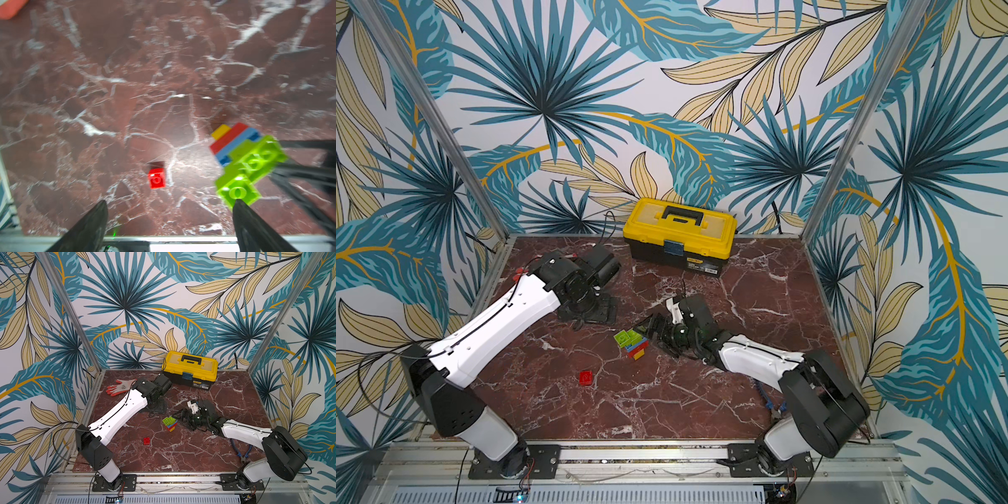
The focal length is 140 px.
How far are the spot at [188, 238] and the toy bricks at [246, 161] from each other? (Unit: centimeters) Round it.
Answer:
28 centimetres
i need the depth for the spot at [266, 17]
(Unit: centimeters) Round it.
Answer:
24 centimetres
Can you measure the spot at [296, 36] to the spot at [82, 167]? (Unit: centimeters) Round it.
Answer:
49 centimetres
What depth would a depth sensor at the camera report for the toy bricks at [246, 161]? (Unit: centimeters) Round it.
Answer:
16 centimetres
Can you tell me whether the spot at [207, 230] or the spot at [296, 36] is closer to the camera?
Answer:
The spot at [296, 36]
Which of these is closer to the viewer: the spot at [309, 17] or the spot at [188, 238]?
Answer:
The spot at [309, 17]
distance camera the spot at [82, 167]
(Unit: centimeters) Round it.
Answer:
32 centimetres
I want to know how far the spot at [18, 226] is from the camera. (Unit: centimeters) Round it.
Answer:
36 centimetres
